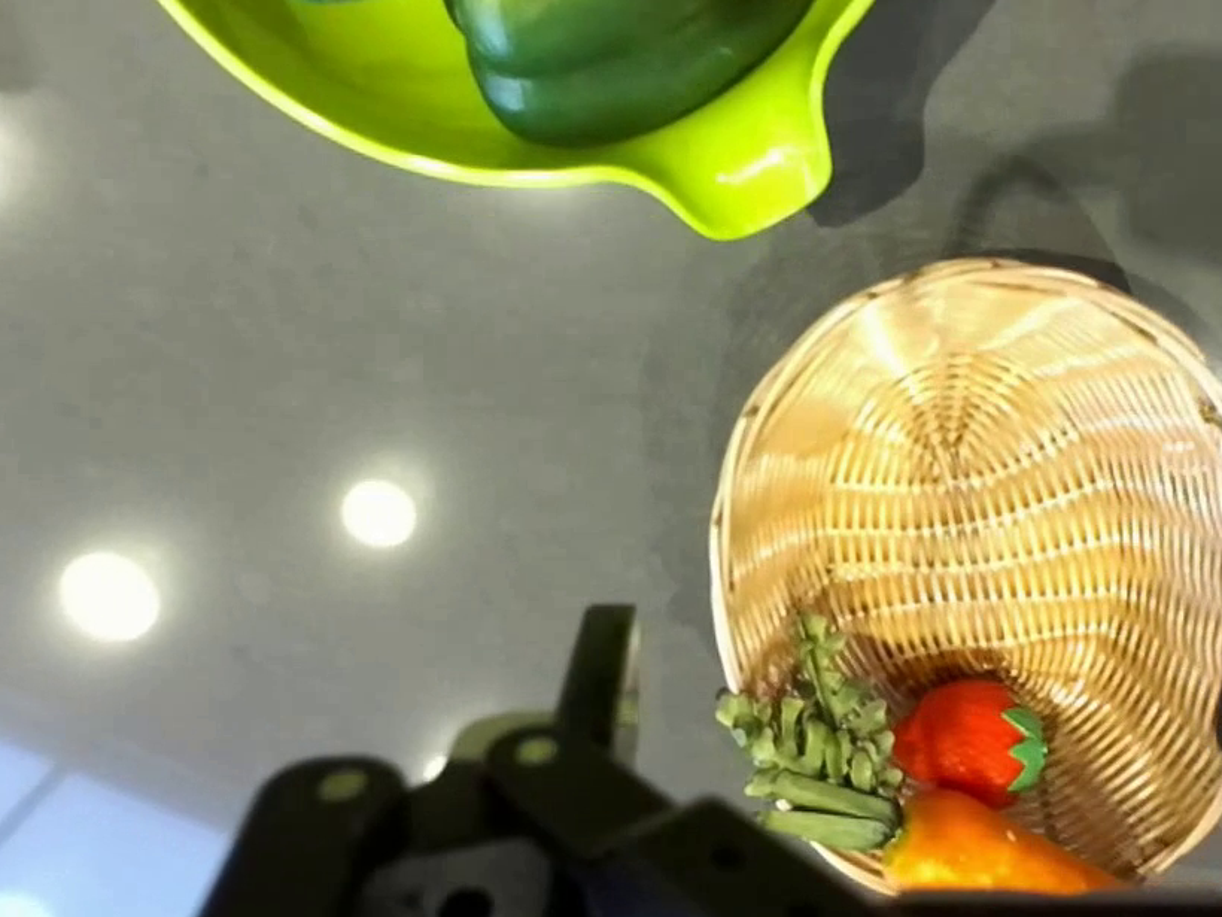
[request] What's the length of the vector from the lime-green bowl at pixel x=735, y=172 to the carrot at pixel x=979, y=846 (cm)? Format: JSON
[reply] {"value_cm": 21.1}
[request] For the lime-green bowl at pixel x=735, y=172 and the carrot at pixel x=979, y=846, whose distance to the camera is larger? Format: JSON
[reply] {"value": "carrot"}
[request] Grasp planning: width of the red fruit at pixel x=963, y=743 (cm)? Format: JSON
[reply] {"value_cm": 4.7}
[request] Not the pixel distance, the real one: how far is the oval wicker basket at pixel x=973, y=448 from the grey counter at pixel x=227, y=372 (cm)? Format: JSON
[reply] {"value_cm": 24.9}
